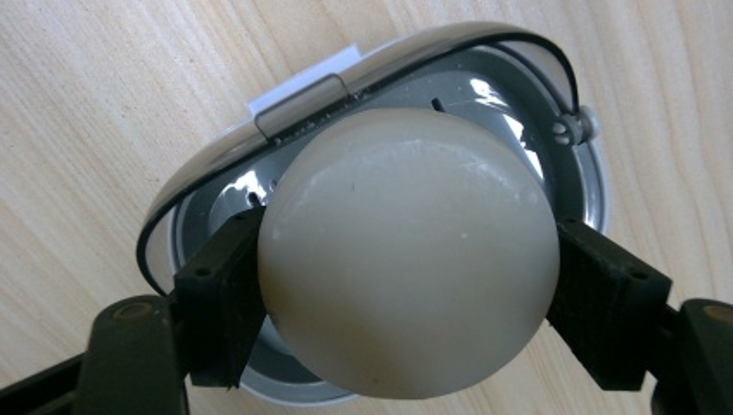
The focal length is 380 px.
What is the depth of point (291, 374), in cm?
11.6
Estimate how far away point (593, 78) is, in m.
0.144
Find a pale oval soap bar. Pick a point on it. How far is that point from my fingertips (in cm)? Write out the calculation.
Where the fingertips would meet: at (395, 236), depth ≈ 11.2 cm
Pale oval soap bar: at (408, 234), depth ≈ 7.3 cm
Ahead = object depth - fingertip depth = 7.3 - 11.2 = -3.9 cm
Right of the fingertips ≈ -0.1 cm
Down from the fingertips ≈ -0.3 cm
Straight-line distance = √(ahead² + right² + down²) = √((-3.9)² + (-0.1)² + (-0.3)²) = 3.9 cm
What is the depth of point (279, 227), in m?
0.075
